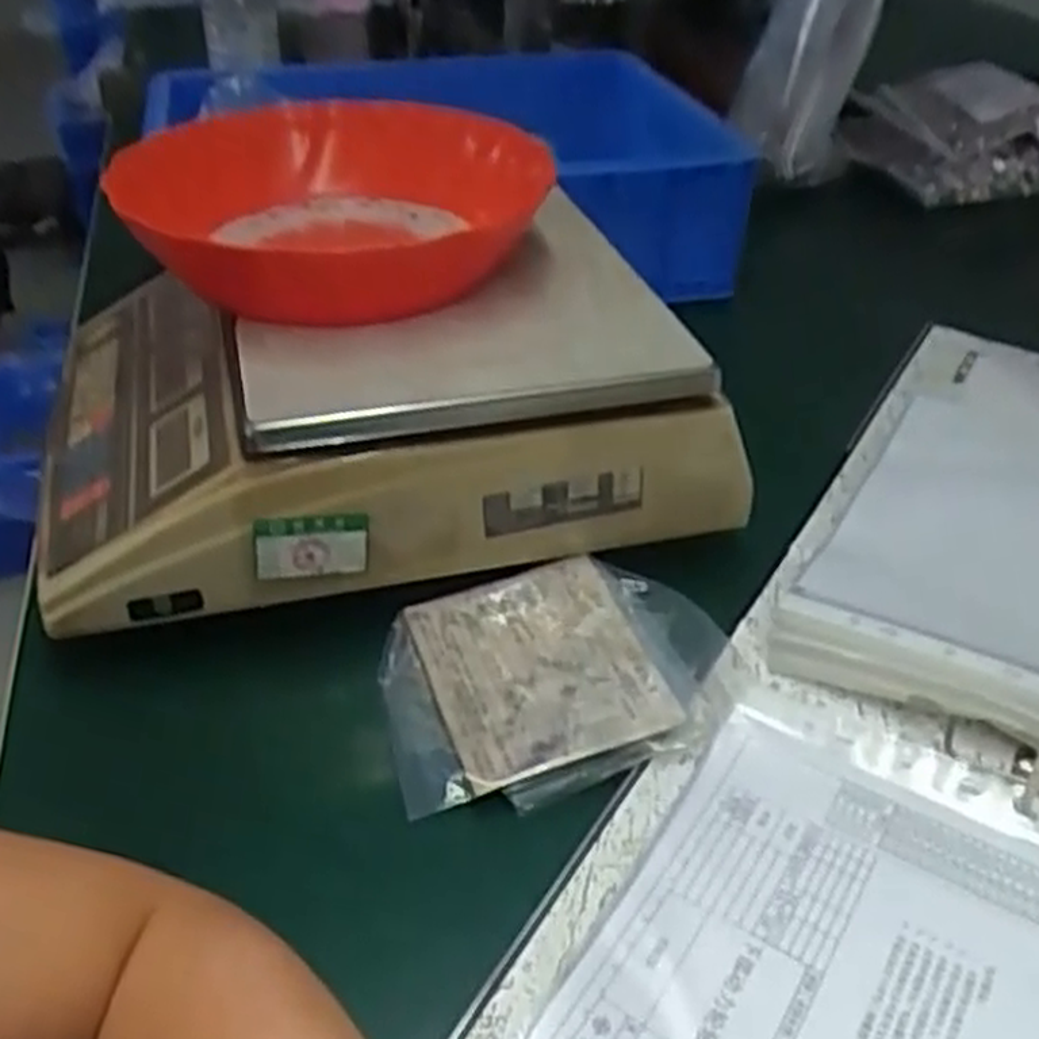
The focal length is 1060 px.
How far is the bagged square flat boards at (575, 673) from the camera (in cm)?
45.5
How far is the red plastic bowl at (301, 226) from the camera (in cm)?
51.1
